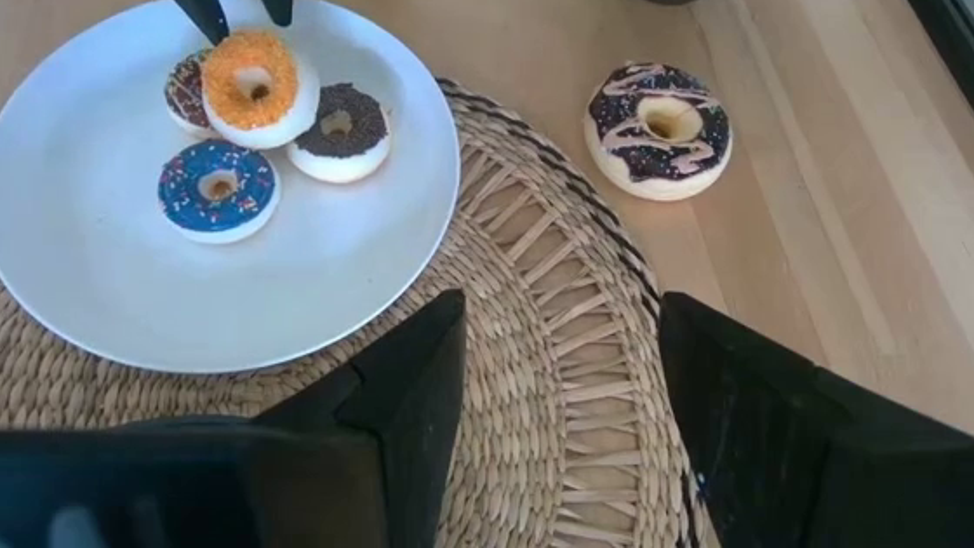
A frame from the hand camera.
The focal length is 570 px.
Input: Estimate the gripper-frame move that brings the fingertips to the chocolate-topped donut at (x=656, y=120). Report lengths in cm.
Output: 6.6 right, then 0.6 up, then 21.7 forward
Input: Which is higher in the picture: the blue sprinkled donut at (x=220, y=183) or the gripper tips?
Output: the blue sprinkled donut at (x=220, y=183)
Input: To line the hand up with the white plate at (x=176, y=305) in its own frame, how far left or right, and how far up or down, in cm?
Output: 15.5 left, then 5.6 down
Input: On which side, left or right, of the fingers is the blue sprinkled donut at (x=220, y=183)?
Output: left
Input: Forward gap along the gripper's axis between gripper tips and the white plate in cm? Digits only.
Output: 11.7
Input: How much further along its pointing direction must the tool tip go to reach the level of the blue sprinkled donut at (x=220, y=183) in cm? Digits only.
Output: 14.2
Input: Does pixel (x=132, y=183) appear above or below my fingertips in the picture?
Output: above
